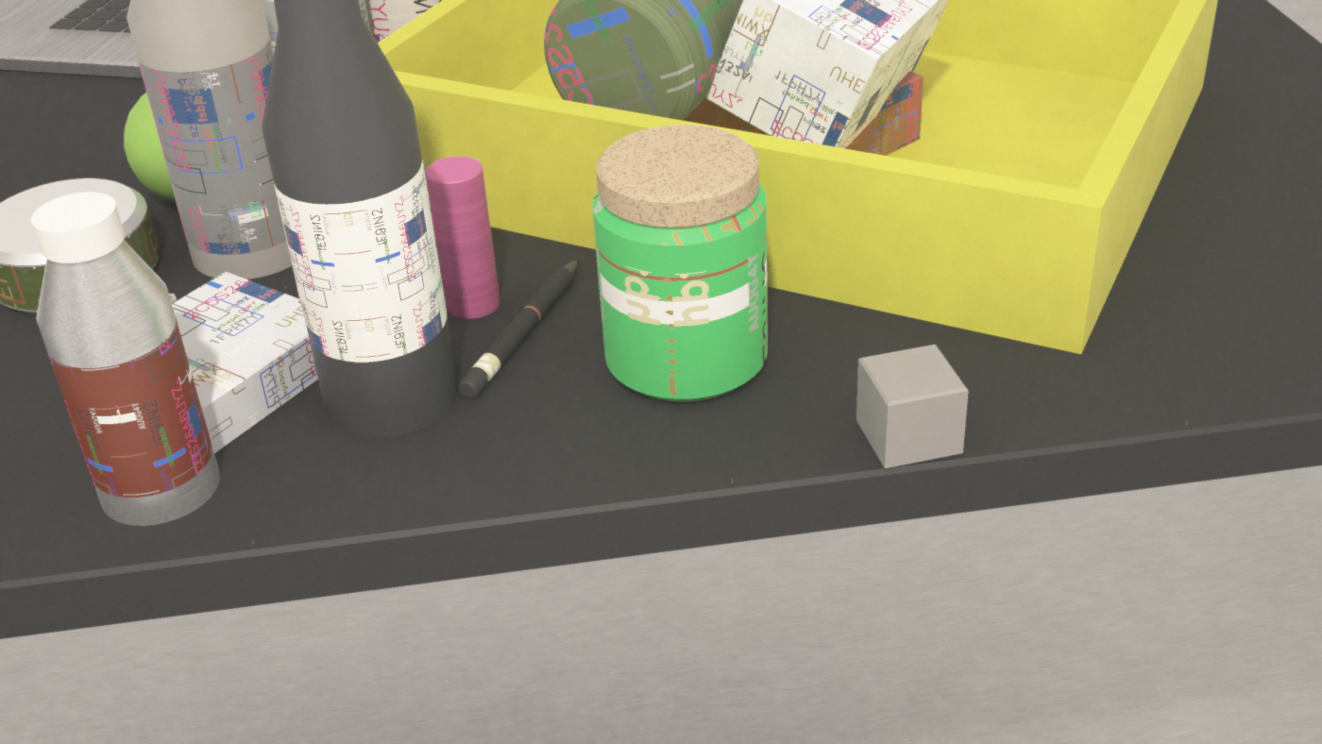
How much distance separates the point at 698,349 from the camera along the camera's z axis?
635 millimetres

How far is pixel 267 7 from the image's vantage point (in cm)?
83.5

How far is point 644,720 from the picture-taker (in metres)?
1.436

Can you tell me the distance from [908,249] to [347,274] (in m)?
0.255

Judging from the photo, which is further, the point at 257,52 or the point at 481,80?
the point at 481,80

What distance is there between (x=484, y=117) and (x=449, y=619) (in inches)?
35.61

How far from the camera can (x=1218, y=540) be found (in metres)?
1.601

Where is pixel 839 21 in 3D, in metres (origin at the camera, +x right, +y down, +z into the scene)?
(0.087, -0.171, 0.726)

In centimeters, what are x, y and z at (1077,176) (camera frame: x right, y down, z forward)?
(22.4, -10.5, 80.1)

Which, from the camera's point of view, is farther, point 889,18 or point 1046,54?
point 1046,54

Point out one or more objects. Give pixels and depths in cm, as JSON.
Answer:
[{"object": "block", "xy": [911, 406], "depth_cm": 59.7}, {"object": "bottle", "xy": [121, 365], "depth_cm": 56.4}]

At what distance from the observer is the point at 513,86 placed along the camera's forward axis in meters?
0.926

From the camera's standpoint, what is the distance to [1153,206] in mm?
777

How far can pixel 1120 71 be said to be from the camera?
2.926 ft

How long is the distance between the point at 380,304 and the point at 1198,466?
0.352m

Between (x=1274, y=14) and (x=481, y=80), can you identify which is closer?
(x=481, y=80)

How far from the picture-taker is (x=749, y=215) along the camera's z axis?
0.617 metres

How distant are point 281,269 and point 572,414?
0.205 m
